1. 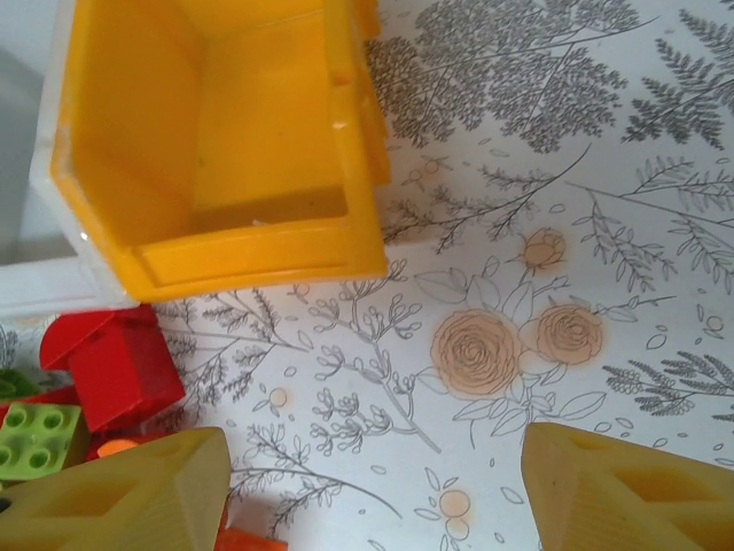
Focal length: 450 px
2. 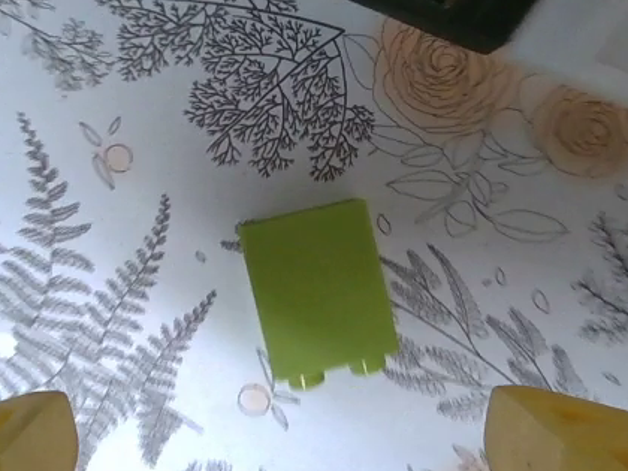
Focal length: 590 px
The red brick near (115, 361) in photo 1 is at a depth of 208 mm.
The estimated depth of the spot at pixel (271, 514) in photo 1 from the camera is 209 mm.
